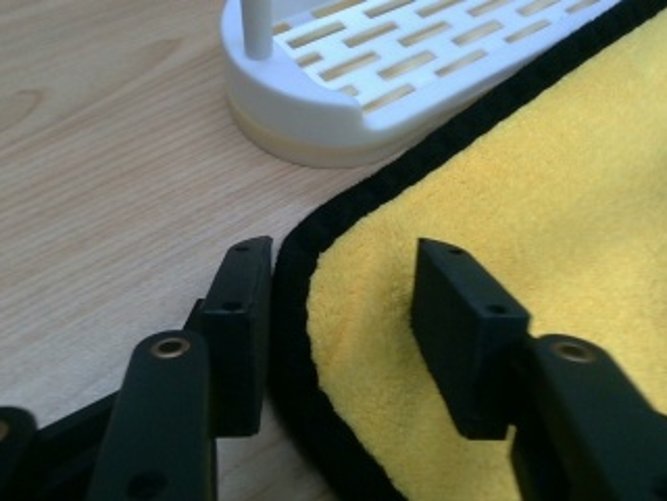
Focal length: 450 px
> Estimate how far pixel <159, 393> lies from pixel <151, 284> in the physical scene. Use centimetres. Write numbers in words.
Six centimetres
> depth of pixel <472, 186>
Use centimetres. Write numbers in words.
Fourteen centimetres
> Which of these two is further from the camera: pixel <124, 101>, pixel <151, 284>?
Pixel <124, 101>
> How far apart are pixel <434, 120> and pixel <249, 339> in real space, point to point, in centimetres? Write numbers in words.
Ten centimetres
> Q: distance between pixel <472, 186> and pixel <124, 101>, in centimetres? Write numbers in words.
Eleven centimetres
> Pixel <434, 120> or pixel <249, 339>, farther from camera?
Pixel <434, 120>
